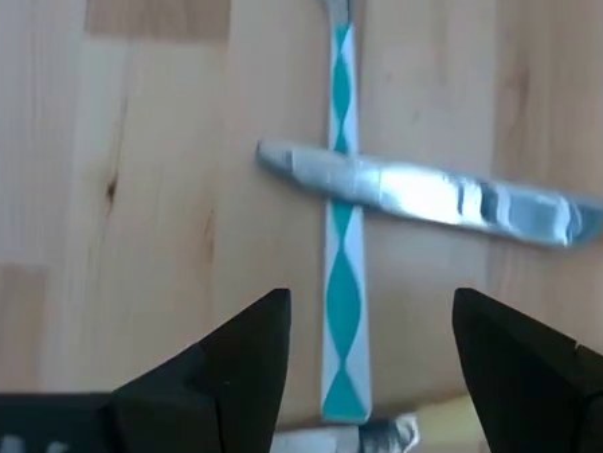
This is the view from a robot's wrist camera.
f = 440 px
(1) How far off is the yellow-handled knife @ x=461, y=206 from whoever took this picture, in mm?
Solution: 131 millimeters
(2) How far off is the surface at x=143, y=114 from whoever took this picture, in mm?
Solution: 139 millimeters
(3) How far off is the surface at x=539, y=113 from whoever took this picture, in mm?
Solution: 135 millimeters
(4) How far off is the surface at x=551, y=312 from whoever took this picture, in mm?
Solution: 130 millimeters
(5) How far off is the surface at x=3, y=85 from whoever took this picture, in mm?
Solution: 141 millimeters
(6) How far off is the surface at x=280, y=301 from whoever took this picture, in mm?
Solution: 97 millimeters
